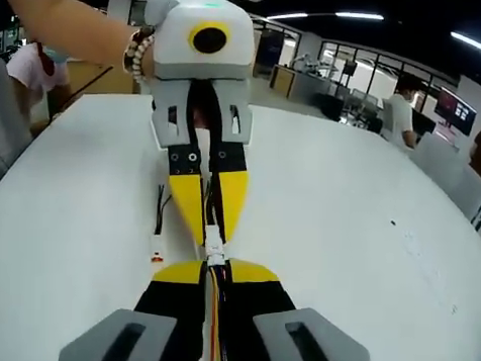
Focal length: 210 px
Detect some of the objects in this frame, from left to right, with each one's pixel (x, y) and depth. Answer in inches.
- beaded bracelet: [140, 40], 7.6 in
- black cable: [161, 206], 8.7 in
- wooden cabinet: [282, 78], 186.1 in
- gray mesh chair: [342, 92], 174.1 in
- computer monitor: [349, 68], 142.3 in
- gray mesh chair: [370, 107], 155.3 in
- white office chair: [387, 130], 63.5 in

